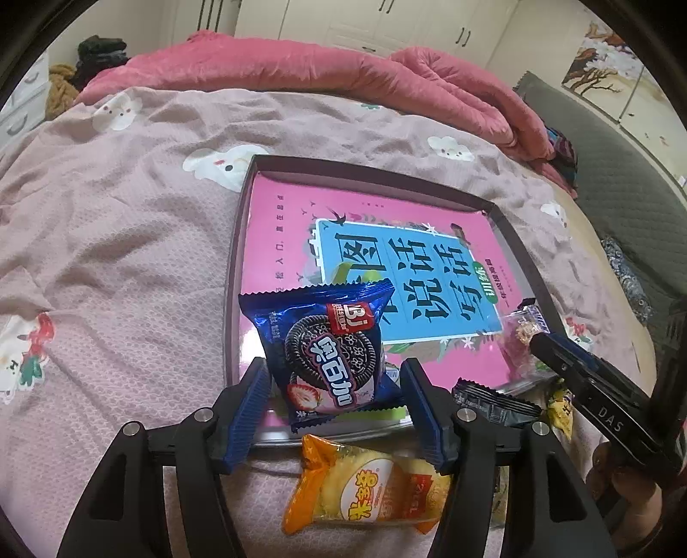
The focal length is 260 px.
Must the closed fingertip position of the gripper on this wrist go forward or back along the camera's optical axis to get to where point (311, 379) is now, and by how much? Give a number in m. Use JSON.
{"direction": "back", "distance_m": 0.019}

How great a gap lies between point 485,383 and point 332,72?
643mm

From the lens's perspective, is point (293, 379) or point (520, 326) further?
point (520, 326)

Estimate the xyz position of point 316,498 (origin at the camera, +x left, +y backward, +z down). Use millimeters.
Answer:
(9, -85, 84)

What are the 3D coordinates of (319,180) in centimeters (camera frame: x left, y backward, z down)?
(1.8, -24.1, -11.0)

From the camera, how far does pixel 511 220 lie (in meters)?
0.316

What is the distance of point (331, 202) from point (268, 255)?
0.088 m

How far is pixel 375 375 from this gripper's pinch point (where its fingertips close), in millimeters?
24

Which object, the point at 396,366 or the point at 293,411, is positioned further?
the point at 396,366

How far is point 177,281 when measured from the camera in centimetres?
15.0

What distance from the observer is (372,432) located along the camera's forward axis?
0.117 metres

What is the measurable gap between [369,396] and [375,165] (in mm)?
262

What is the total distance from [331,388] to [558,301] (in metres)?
0.346

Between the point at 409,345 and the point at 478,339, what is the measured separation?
0.232 feet

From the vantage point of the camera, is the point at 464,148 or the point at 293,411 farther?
the point at 464,148

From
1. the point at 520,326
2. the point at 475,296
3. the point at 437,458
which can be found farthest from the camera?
the point at 475,296

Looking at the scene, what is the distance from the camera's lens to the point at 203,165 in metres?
0.216

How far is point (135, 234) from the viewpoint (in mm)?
150

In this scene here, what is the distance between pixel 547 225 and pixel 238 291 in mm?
479

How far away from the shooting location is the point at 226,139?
240mm

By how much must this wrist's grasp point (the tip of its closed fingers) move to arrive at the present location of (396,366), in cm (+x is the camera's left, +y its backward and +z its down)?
(-3.8, -3.5, 1.2)

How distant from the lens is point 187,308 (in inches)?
5.66

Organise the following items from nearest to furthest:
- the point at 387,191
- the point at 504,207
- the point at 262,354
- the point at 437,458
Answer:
the point at 437,458 → the point at 262,354 → the point at 387,191 → the point at 504,207

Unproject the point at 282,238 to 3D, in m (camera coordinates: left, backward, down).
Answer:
(0.043, -0.198, -0.043)

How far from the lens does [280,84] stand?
0.422 m

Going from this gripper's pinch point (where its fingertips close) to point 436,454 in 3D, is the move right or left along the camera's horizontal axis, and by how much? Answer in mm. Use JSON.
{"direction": "right", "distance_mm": 30}

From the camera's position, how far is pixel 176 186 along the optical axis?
0.607 feet
